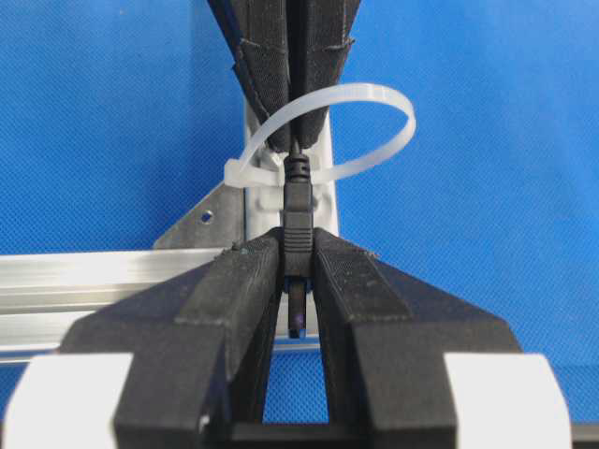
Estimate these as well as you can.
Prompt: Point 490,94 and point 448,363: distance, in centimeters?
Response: 20.0

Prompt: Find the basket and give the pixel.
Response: Not in view

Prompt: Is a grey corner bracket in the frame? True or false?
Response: True

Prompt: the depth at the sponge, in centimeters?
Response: Not found

